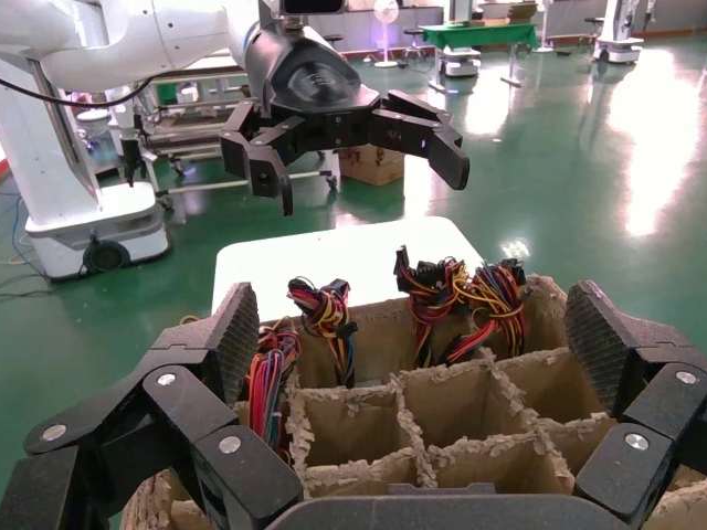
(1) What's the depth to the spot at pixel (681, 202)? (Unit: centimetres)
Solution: About 280.0 centimetres
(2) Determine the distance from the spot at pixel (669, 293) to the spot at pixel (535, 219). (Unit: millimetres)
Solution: About 845 millimetres
